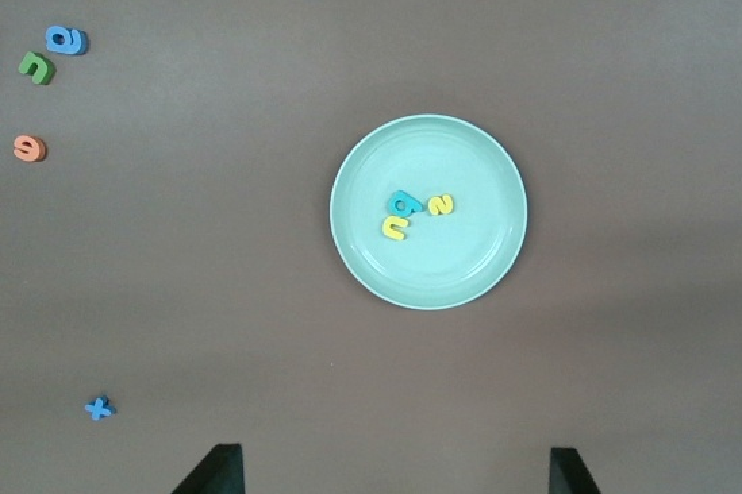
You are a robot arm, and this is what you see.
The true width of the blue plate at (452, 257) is 7.8 in.
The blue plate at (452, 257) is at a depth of 21.9 in.
